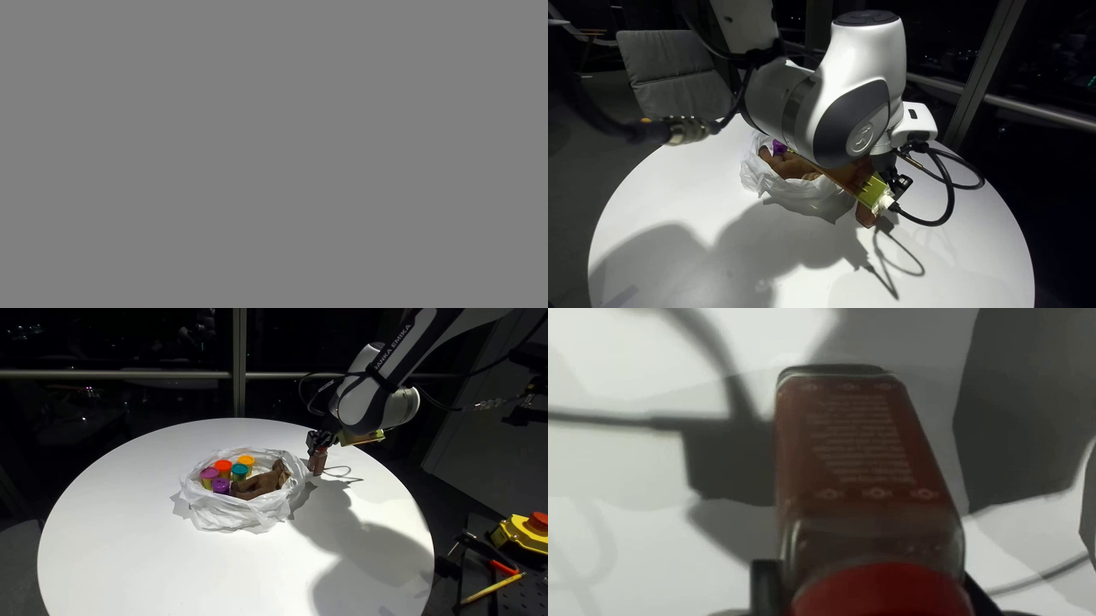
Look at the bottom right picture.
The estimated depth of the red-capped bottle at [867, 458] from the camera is 0.16 meters.
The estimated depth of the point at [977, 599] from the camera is 0.14 meters.
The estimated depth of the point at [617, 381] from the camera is 0.20 meters.
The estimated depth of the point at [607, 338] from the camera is 0.19 meters.
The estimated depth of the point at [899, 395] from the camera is 0.19 meters.
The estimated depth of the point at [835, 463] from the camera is 0.16 meters.
